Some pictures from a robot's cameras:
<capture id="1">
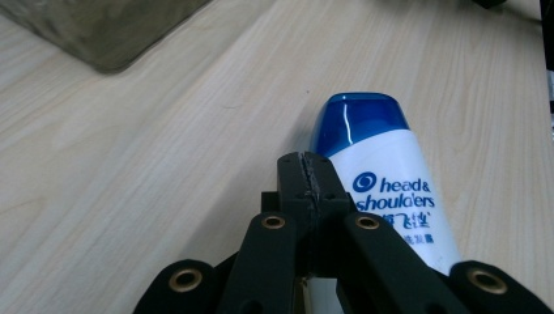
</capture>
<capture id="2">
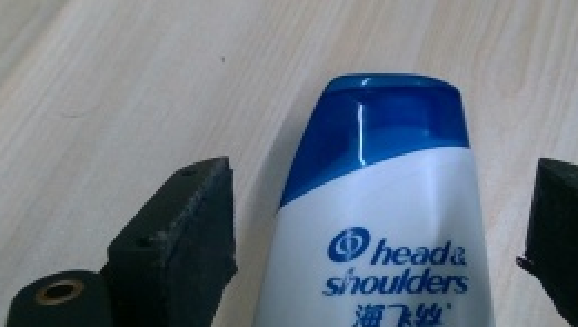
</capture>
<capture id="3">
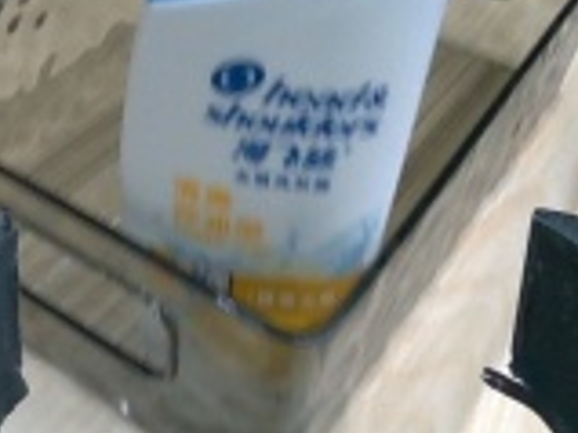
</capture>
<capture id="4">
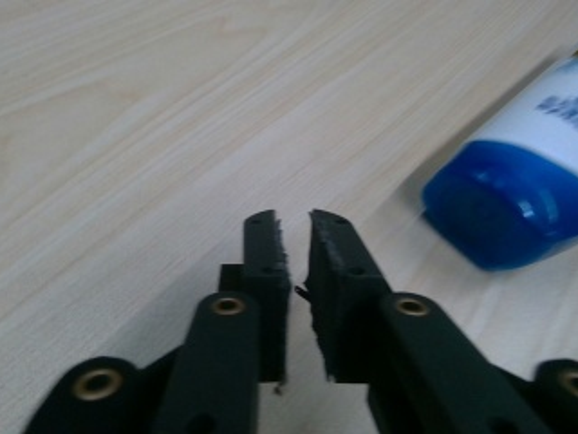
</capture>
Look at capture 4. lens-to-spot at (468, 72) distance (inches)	8
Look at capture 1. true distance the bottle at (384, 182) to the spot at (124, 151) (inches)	5
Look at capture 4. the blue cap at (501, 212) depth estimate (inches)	5
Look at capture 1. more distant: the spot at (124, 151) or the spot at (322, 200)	spot at (124, 151)
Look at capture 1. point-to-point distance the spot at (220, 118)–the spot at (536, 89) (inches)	10
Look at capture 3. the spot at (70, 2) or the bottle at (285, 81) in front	bottle at (285, 81)
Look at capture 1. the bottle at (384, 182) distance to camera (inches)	5
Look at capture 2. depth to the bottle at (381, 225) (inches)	4
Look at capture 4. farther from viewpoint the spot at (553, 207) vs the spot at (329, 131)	spot at (329, 131)
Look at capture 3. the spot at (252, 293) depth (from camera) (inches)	7
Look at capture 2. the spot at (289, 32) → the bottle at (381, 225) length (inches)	3
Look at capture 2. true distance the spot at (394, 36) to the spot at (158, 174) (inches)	4
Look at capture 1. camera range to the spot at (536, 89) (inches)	9
